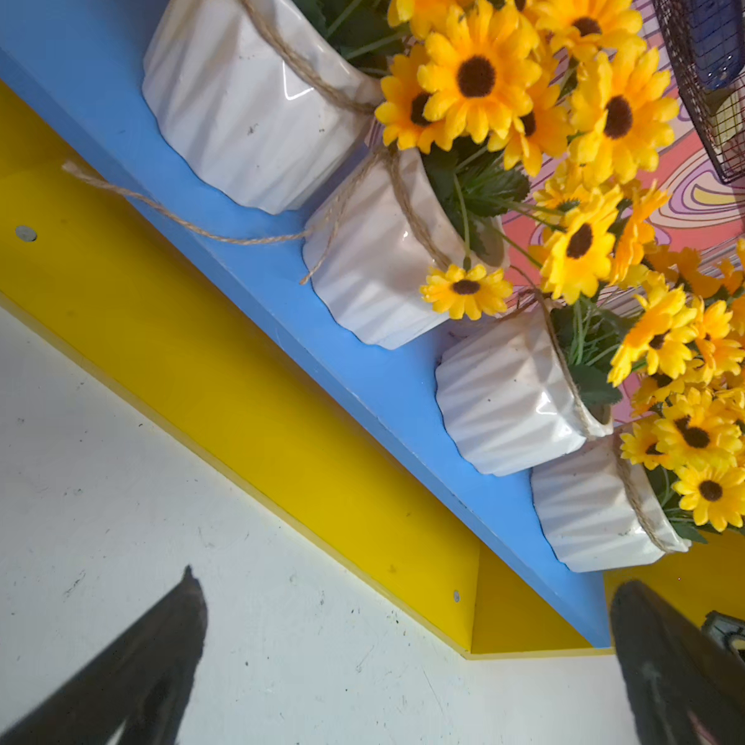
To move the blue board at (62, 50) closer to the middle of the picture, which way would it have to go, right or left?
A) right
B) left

A

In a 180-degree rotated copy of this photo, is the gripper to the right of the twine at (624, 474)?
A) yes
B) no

A

